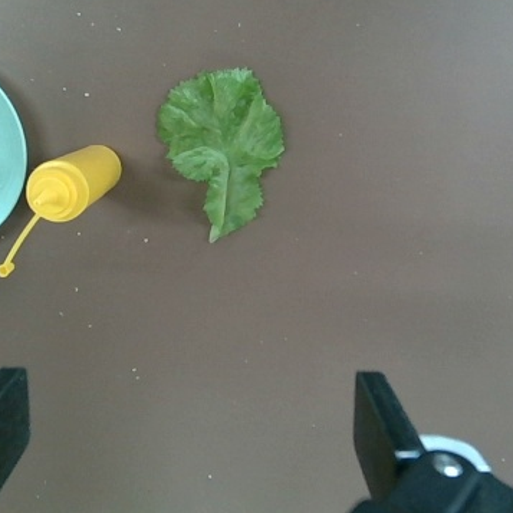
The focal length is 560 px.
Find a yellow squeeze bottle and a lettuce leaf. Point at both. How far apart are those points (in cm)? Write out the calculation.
Yellow squeeze bottle: pixel (72, 180), depth ≈ 41.2 cm
Lettuce leaf: pixel (219, 125), depth ≈ 54.4 cm
Offset in the image plane ≈ 11.8 cm
Depth offset = 54.4 - 41.2 = 13.2 cm
Total distance = √(offset in the image plane² + depth offset²) = √(11.8² + 13.2²) = 17.7 cm
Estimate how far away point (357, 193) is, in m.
0.563
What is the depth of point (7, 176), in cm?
55.0
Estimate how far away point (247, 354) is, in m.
0.594
